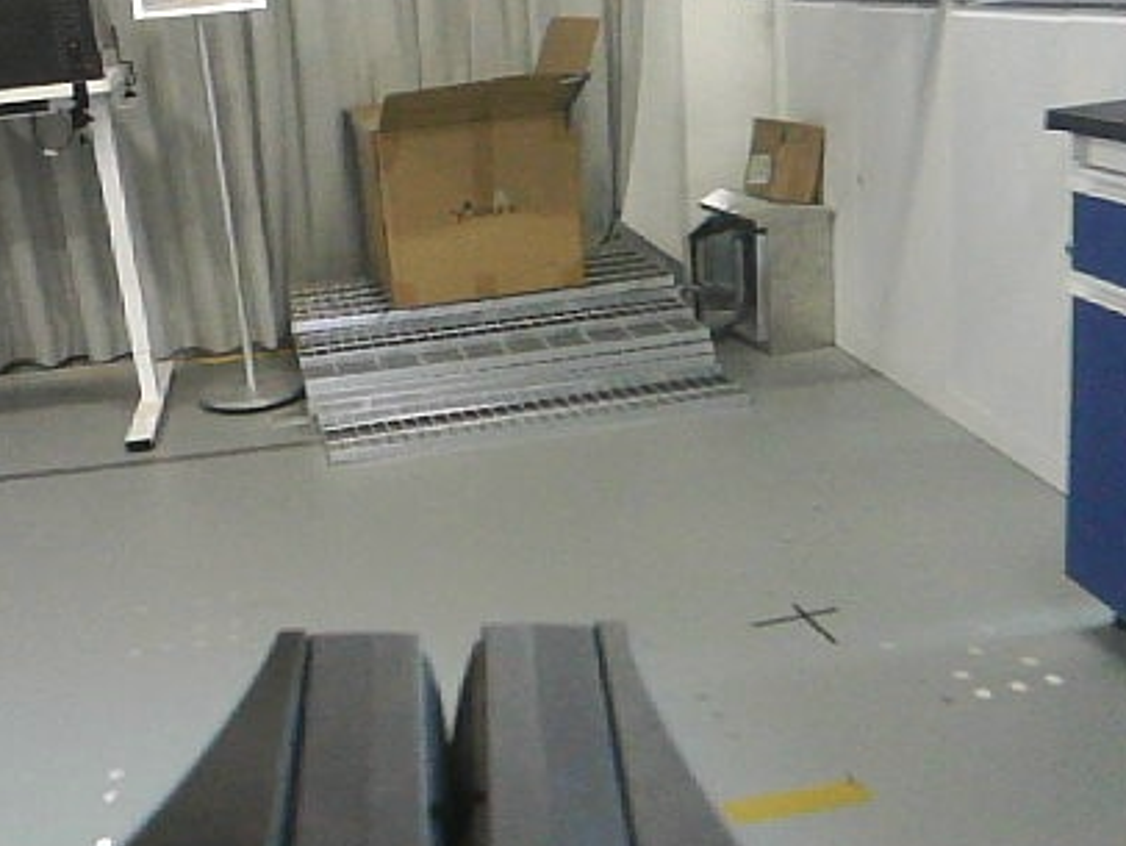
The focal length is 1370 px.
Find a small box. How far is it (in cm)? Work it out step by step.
Location: (786, 170)
Edges: (782, 201), (789, 124)
Span in the image = sqrt((789 - 782)^2 + (201 - 124)^2) = 77 px
True span ≈ 18.9 cm
Distance from the camera = focal length * true span / span in the image = 1370 * 18.9 / 77 = 336.3 cm
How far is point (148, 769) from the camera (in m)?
1.883
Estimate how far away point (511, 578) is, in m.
2.351
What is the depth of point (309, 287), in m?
3.856
